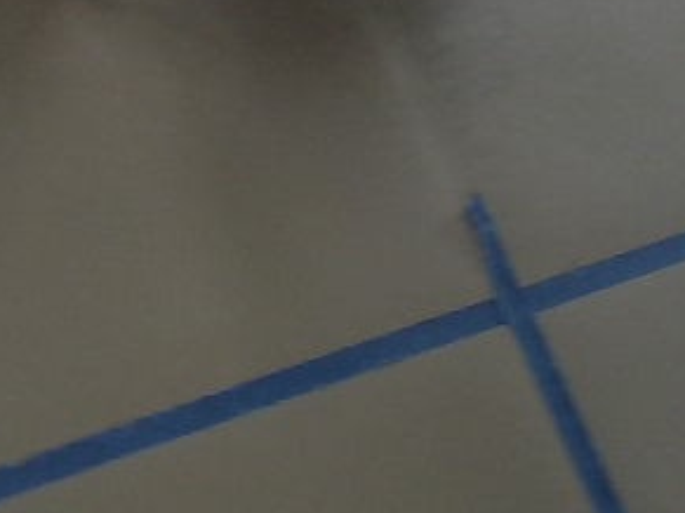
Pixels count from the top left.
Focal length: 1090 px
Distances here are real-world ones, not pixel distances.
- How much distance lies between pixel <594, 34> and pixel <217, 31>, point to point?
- approx. 13.8 cm
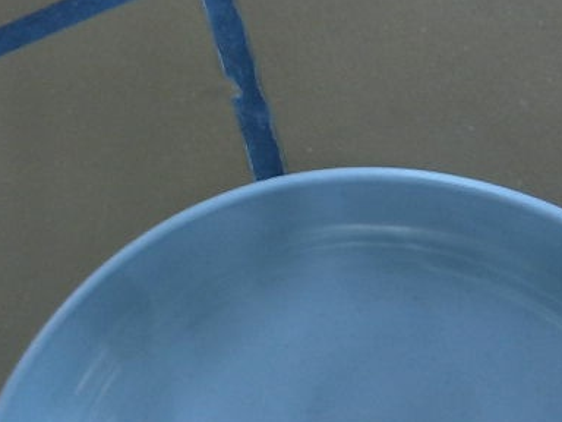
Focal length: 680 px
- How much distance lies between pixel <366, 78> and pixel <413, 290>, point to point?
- approx. 5.8 cm
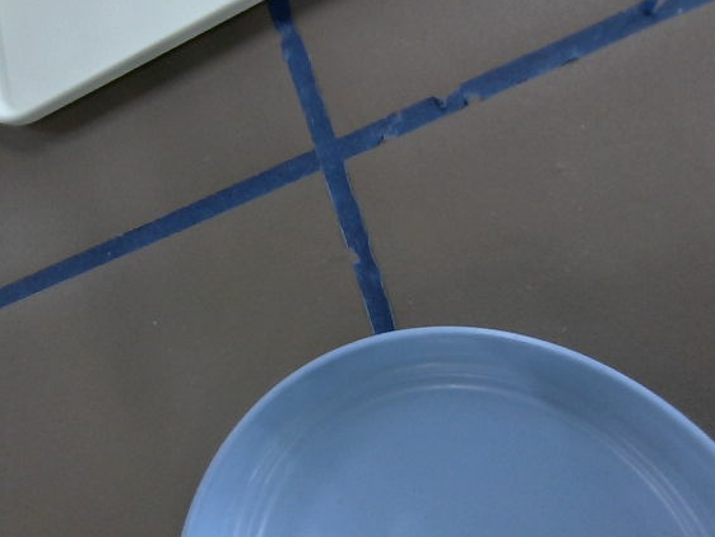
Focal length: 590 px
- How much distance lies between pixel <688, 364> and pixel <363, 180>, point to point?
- approx. 13.2 cm
